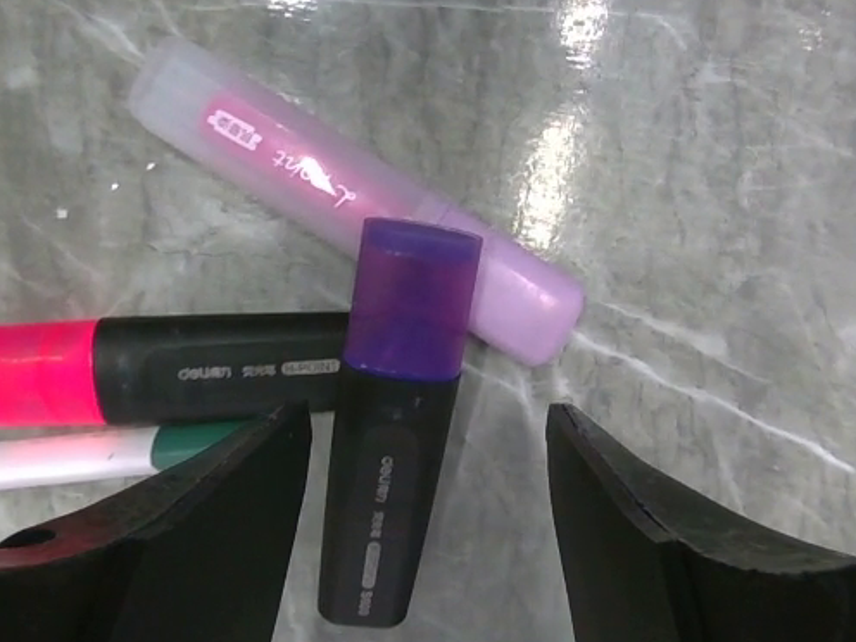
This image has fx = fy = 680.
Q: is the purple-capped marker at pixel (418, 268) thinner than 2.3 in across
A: yes
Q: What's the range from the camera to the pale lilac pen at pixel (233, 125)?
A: 6.2 in
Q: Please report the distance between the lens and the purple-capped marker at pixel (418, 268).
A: 5.6 in
